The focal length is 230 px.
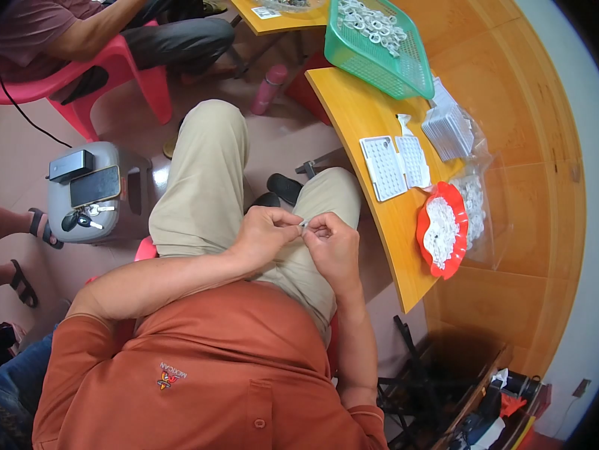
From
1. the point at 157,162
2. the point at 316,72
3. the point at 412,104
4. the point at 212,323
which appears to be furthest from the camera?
the point at 157,162

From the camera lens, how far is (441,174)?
1.889ft

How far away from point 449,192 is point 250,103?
829mm

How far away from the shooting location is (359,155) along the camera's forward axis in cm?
43.4

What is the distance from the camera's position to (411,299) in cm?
51.0

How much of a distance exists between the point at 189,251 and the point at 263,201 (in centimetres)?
55.4

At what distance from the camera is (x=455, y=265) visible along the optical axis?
1.644 ft

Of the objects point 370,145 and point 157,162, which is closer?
point 370,145

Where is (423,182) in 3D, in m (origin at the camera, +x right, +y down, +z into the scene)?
(0.313, -0.106, 0.513)

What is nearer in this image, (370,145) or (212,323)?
(212,323)

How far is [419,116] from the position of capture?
21.22 inches

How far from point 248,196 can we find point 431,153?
0.655m

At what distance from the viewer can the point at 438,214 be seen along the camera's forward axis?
514mm

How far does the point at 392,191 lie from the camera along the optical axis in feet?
1.518

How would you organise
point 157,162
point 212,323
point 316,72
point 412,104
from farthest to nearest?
point 157,162
point 412,104
point 316,72
point 212,323

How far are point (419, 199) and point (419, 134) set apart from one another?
18.8cm

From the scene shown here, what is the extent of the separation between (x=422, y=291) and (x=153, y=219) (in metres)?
0.624

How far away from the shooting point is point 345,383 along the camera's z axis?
35.7 centimetres

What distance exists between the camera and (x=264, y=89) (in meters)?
0.684

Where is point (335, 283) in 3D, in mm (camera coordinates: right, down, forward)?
(54, 87, 334)

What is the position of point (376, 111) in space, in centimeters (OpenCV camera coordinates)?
(18.3, -26.0, 46.8)

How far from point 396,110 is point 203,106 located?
45.7 cm
